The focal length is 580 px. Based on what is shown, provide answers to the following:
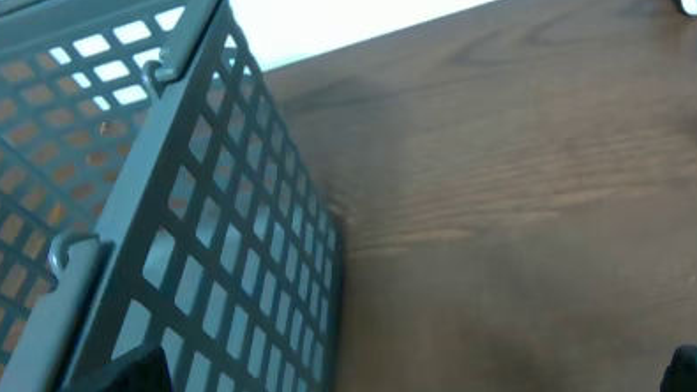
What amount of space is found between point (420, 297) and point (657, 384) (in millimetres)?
183

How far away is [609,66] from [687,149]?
0.433 feet

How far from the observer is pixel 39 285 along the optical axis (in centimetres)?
48.4

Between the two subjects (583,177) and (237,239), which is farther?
(583,177)

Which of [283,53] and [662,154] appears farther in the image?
[283,53]

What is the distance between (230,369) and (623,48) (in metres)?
0.48

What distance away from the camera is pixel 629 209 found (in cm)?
43.3

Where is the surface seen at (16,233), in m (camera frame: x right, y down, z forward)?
(-0.258, 0.029, 0.483)

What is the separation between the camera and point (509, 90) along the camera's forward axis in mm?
572

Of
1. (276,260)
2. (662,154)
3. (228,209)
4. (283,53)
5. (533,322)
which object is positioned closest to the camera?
(228,209)

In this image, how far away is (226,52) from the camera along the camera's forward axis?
1.109 ft

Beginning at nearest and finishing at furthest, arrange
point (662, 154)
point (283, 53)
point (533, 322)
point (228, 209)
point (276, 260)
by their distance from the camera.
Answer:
point (228, 209) → point (276, 260) → point (533, 322) → point (662, 154) → point (283, 53)

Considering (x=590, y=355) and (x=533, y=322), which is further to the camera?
(x=533, y=322)

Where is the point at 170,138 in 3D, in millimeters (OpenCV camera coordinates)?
(-73, -24, 248)

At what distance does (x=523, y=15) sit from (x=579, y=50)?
10.4cm

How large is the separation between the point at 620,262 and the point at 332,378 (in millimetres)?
231

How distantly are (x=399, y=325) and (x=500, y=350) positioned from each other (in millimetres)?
84

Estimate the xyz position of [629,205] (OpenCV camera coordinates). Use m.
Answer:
(0.224, 0.008, 0.434)

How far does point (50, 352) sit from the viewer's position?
0.587 ft

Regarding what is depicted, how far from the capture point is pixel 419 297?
18.26 inches

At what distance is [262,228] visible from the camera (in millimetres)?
347

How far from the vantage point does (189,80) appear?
0.873 feet

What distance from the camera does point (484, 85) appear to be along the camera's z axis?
59.3cm
